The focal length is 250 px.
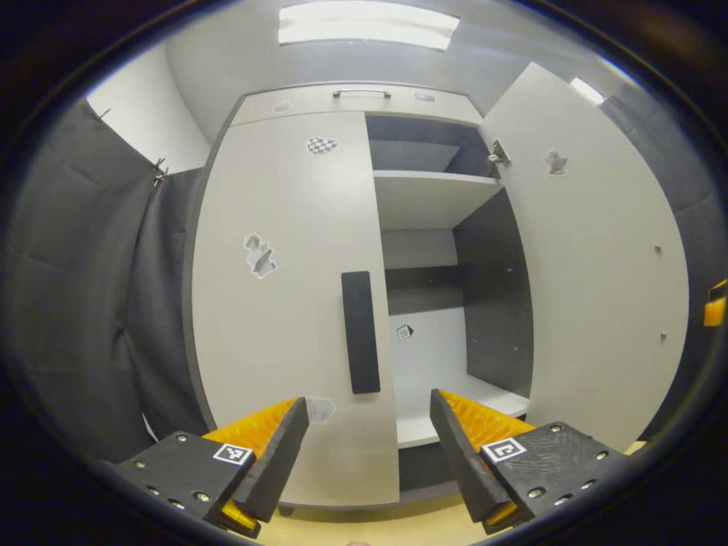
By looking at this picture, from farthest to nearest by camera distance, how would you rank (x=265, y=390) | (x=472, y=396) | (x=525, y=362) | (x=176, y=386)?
(x=176, y=386) → (x=472, y=396) → (x=525, y=362) → (x=265, y=390)

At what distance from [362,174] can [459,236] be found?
37.5cm

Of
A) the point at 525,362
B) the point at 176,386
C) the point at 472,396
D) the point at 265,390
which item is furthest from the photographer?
the point at 176,386

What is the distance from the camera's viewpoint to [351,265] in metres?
0.29

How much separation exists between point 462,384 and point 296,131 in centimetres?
70.6

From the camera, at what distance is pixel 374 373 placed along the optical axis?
0.23 m

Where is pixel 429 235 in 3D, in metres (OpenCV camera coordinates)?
(0.182, -0.119, 0.648)

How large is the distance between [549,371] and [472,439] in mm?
322

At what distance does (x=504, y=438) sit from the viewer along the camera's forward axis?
2.77 inches

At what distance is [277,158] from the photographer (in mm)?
319

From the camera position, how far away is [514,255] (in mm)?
374

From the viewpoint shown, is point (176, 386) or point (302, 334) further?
point (176, 386)

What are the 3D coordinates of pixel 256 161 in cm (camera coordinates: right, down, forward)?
(-16.8, -19.9, 31.6)

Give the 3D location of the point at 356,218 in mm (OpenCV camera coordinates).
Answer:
(-9, -80, 302)

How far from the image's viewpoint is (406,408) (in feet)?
1.41

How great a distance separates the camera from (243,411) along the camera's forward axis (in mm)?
237

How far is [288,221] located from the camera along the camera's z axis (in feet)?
0.97

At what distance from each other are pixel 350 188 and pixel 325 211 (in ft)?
0.17

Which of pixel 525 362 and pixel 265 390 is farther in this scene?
pixel 525 362

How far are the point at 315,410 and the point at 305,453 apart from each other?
86 millimetres

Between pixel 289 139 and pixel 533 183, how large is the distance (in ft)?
1.32

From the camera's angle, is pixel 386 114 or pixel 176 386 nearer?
pixel 386 114

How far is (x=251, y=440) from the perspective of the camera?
0.08 meters
